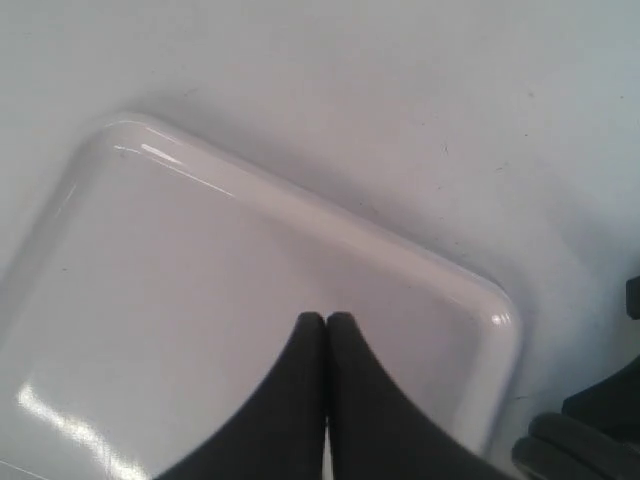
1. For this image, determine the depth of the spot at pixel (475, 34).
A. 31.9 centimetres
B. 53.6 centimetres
A. 31.9 centimetres
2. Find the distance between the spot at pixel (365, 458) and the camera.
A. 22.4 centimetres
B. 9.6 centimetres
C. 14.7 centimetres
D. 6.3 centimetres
D. 6.3 centimetres
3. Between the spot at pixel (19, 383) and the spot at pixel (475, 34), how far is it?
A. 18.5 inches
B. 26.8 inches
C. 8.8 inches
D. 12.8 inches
D. 12.8 inches
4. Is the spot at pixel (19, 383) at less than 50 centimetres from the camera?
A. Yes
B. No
A. Yes
